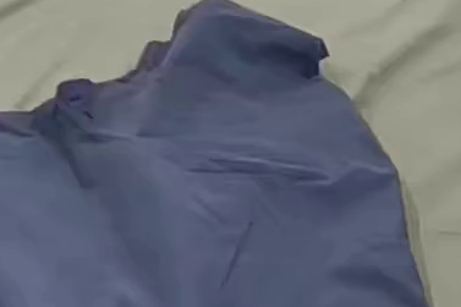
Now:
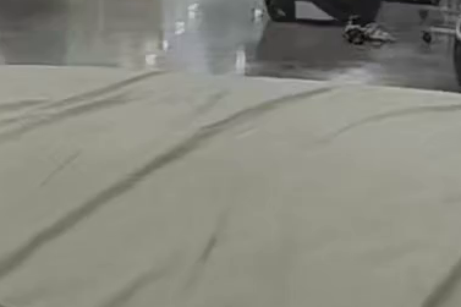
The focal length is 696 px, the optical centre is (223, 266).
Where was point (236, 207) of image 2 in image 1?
[74, 55]
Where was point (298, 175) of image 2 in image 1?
[165, 13]
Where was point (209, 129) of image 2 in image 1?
out of view
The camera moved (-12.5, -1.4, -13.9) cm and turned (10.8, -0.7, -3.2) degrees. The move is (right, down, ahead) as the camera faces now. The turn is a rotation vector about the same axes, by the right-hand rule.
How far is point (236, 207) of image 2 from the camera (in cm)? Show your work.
In image 1: (74, 55)
Lens distortion: too large to triangulate
Estimated depth ≈ 72.2 cm
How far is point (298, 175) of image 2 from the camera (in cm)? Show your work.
In image 1: (165, 13)
Lens distortion: too large to triangulate
Estimated depth ≈ 80.1 cm
